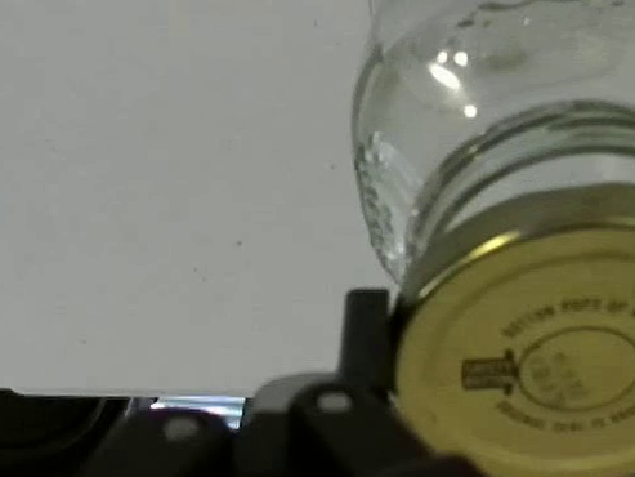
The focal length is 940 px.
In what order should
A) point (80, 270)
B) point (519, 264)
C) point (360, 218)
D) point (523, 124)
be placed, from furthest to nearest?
point (80, 270) → point (360, 218) → point (523, 124) → point (519, 264)

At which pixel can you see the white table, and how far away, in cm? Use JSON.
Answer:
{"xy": [133, 92], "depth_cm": 33.8}

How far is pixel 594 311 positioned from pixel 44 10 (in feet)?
0.772

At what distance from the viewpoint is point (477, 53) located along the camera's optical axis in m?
0.190

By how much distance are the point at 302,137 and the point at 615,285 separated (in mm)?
204

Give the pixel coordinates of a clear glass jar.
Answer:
(545, 27)

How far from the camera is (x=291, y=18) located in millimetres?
319

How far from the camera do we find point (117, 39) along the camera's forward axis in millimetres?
328

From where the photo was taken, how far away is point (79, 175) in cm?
36.0

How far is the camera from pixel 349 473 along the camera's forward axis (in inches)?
4.08

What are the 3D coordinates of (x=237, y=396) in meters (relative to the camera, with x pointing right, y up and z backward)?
(-0.034, -0.068, -0.415)

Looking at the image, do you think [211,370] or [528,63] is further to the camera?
[211,370]

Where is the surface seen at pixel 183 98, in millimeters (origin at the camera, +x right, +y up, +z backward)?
(-46, 49, -339)

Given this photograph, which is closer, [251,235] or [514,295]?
[514,295]

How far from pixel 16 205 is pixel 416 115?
0.221 m

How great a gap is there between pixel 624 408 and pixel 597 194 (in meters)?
0.041

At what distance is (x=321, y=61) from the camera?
1.069 feet

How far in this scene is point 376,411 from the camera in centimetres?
12.0

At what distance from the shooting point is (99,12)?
1.060 feet

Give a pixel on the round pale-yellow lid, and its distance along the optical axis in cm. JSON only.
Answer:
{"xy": [609, 284], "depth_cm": 15.1}
